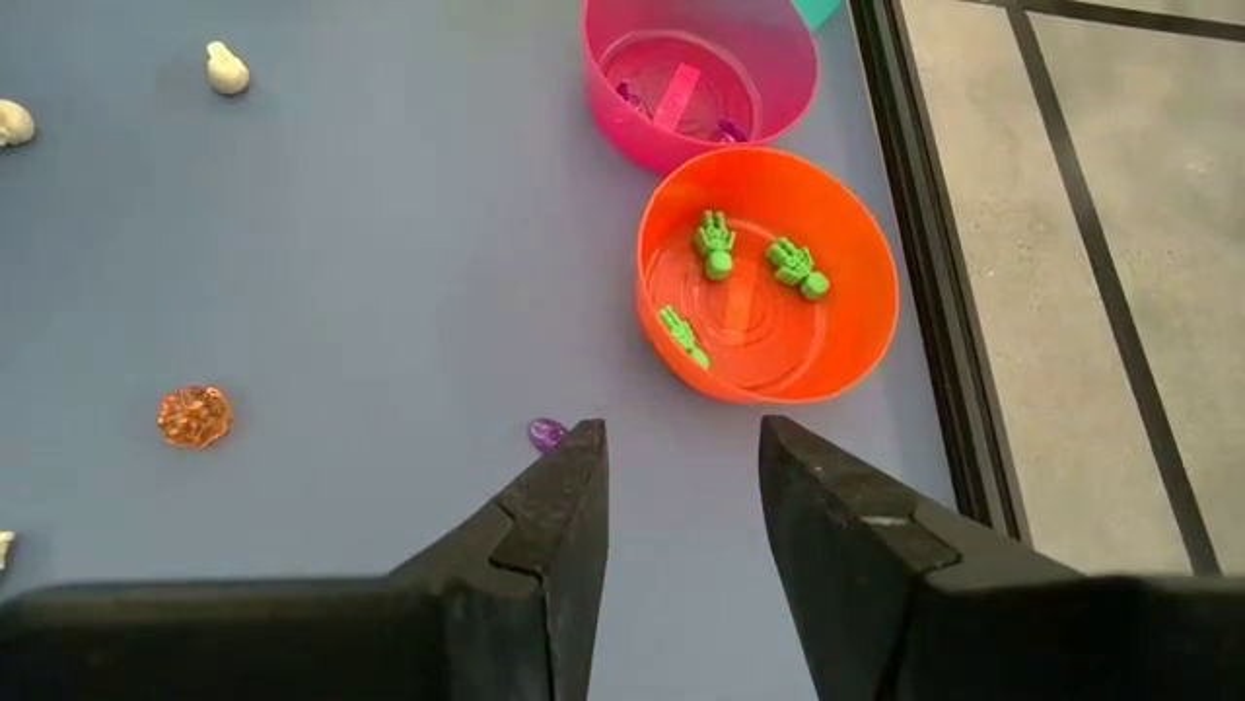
**Question:** Measure how far the orange pumpkin at pixel (x=191, y=413) and the orange bowl at pixel (x=767, y=283) are from each other.
**Answer:** 25.2 cm

**Question:** distance camera the orange pumpkin
**Answer:** 23.6 cm

**Question:** Tell me how far into the scene the orange bowl sits, measured from the camera.
**Answer:** 31.2 cm

**Question:** Estimate the orange bowl's real width, not how big it looks in the image.
**Answer:** 11.5 cm

